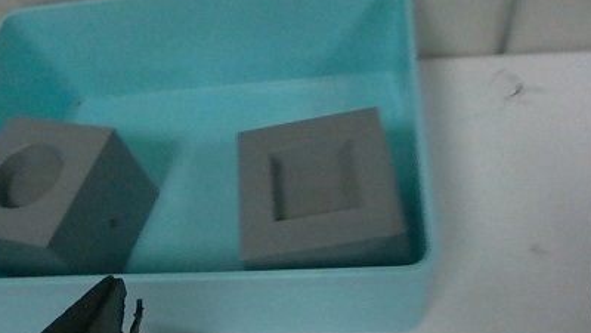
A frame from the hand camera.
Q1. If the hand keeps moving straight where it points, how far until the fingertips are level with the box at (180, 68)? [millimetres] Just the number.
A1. 389

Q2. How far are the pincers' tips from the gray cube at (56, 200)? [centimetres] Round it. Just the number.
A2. 30

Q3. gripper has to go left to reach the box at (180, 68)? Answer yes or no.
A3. Yes

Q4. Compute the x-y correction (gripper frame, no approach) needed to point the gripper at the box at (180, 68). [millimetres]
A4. 103 to the left, then 121 down

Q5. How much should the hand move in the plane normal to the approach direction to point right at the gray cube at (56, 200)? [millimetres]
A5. 154 to the left, then 139 down

